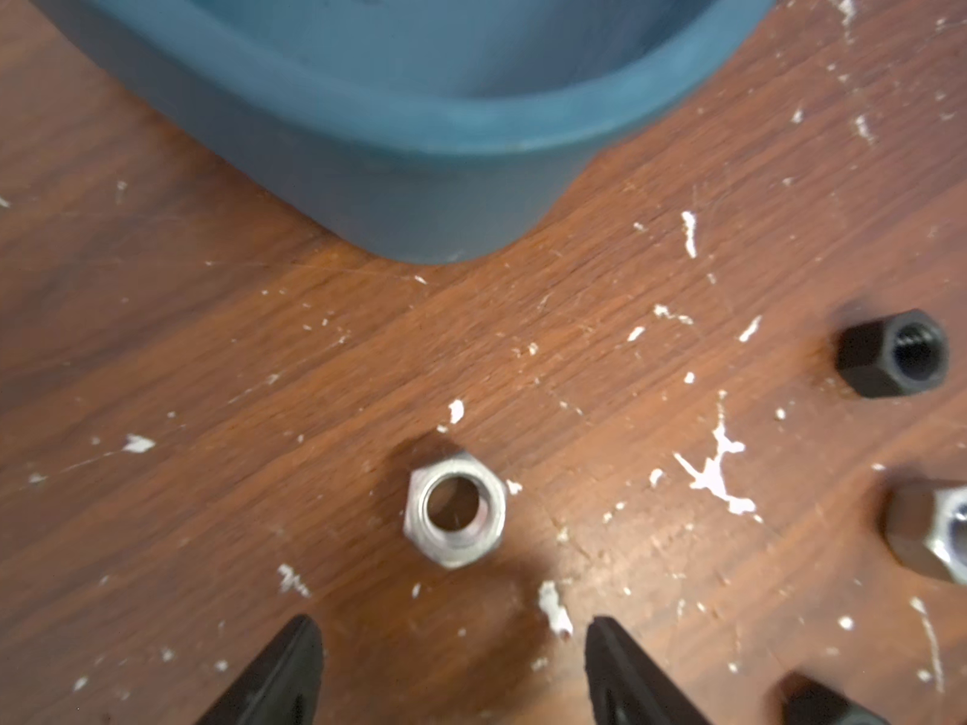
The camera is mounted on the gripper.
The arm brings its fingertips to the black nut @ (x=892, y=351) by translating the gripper 12.3 cm to the right, 4.8 cm up and 4.3 cm forward.
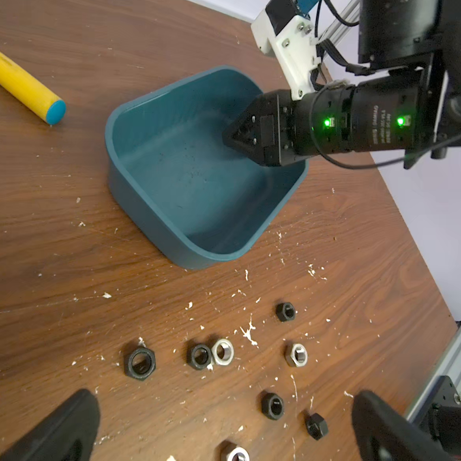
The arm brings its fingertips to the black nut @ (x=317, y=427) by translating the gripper 10.1 cm to the right, 19.9 cm down and 10.8 cm forward.
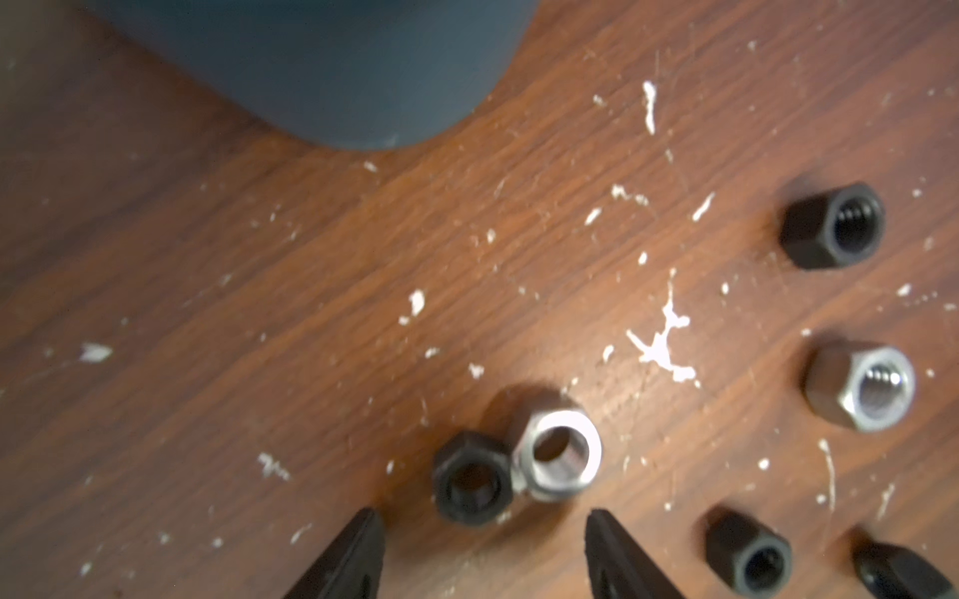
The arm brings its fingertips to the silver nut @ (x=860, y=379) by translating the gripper 12.1 cm to the right, 2.6 cm up and 2.6 cm forward.
